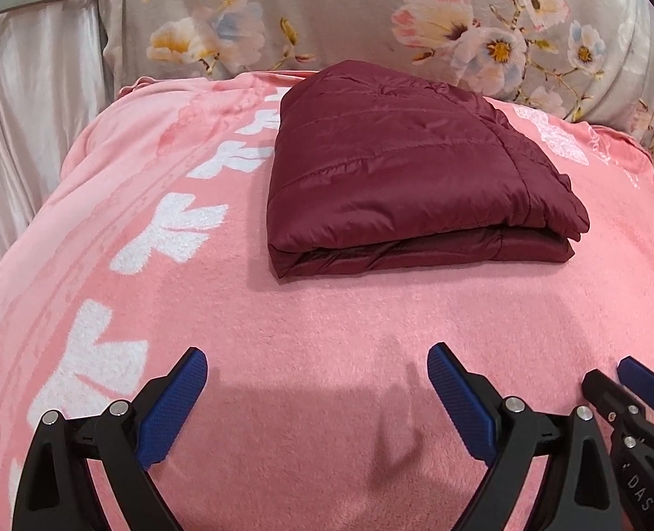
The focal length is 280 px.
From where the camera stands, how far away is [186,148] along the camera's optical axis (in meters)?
0.381

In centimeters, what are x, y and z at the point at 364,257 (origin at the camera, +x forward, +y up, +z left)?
(16.9, 0.5, -2.2)

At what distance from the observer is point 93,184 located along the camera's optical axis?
31.8 centimetres

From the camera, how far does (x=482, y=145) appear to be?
0.164 metres

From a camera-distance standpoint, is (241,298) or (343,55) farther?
(343,55)

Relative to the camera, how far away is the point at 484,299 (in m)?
0.161

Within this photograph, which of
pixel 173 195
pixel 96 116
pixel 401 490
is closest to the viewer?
pixel 401 490

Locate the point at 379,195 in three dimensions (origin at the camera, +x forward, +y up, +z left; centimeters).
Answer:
(15.2, 3.8, -2.9)

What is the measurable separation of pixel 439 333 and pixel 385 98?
19.8cm

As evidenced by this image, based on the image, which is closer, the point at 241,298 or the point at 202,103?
the point at 241,298

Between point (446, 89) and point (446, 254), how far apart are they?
24.2 centimetres

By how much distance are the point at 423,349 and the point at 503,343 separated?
51 mm

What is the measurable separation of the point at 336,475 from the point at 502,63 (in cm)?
77.8

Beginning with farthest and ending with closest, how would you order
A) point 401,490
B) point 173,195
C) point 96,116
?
point 96,116, point 173,195, point 401,490

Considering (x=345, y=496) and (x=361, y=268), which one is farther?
(x=361, y=268)

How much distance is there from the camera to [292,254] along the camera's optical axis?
163 millimetres

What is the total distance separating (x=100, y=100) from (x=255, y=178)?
1.747 ft

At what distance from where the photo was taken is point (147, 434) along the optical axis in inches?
2.29

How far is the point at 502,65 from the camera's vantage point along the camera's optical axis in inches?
17.63

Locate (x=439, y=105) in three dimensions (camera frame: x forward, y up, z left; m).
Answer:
(0.214, 0.145, -0.104)

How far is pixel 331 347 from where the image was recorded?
14.5cm

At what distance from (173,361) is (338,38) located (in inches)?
24.85

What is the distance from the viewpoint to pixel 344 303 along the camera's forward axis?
16.5 centimetres
